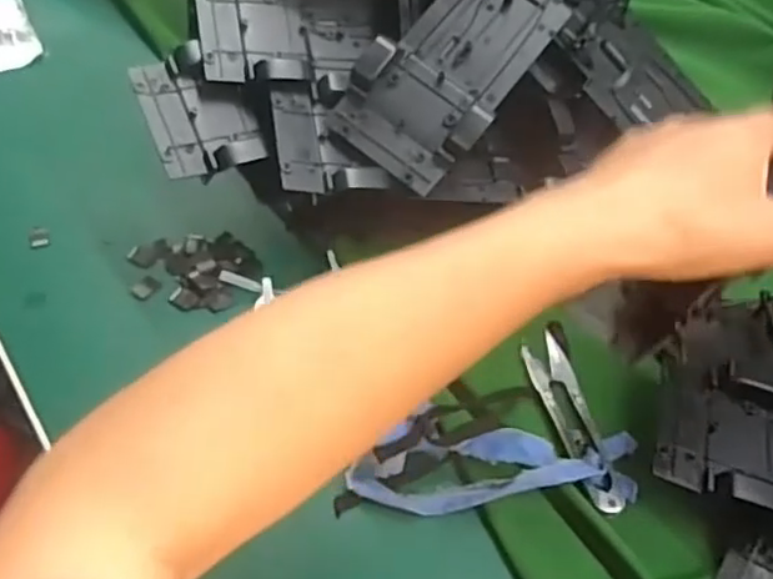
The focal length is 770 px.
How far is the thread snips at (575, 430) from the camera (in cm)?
40.2
